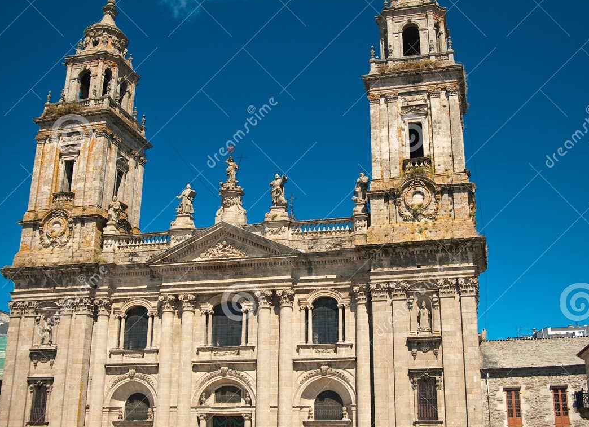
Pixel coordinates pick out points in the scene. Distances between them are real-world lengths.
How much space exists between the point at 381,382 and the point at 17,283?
22096 millimetres

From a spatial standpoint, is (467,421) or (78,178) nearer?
(467,421)

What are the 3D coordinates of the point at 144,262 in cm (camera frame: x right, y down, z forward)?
(-840, 276, 3752)

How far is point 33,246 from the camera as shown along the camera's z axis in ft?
131

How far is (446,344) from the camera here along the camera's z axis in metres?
31.0

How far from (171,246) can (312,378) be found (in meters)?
11.1

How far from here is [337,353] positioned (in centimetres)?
3313

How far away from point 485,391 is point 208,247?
20129mm

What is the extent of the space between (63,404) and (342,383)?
15.0 metres

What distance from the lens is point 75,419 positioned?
3517cm

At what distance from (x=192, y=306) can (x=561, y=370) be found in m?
23.3

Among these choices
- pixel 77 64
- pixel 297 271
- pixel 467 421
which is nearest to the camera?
pixel 467 421

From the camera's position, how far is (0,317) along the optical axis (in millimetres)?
70628

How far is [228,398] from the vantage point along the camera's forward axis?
1352 inches

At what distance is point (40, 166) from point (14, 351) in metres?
11.4

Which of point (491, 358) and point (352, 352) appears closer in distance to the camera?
point (352, 352)

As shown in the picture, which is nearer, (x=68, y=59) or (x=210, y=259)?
(x=210, y=259)

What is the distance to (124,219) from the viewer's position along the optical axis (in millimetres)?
41247

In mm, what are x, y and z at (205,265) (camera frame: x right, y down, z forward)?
(-4817, 2833, 36278)

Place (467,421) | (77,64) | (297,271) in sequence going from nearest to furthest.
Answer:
(467,421) < (297,271) < (77,64)

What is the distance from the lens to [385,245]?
108 feet

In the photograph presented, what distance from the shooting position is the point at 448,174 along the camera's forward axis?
34403 millimetres

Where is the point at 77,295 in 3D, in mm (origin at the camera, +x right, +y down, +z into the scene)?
(-12091, 4614, 37556)
